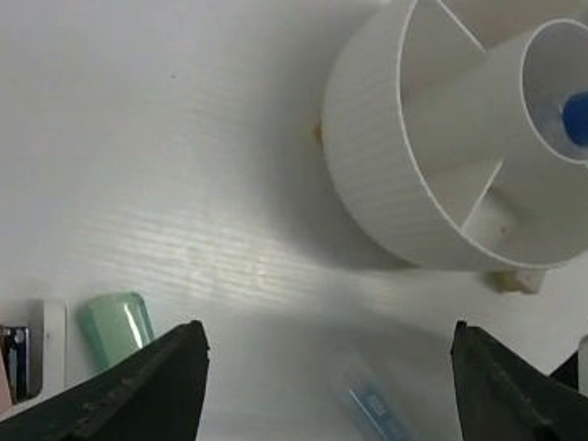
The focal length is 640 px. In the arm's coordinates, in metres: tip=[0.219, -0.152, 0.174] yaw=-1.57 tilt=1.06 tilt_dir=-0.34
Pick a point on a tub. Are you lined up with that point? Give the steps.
Tub: pixel (391, 157)
Where the gripper would land, going straight down: (148, 333)
Gap right in the image: about 0.079 m
Gap up in the image: about 0.074 m
Image right, in the arm's axes = (cos(yaw), sin(yaw)) = (cos(-1.57), sin(-1.57)) = (0.001, -1.000)
Image up, in the arm's axes = (-sin(yaw), cos(yaw)) = (1.000, 0.001)
Move = gap right * image right + gap up * image up = 0.079 * (0.001, -1.000) + 0.074 * (1.000, 0.001) = (0.074, -0.079) m
New position = tip + move = (0.219, -0.152) + (0.074, -0.079) = (0.293, -0.231) m
Distance to move = sqrt(0.074^2 + (-0.079)^2) = 0.108 m
Lined up (within 0.02 m)? 0.108 >= 0.02, so no
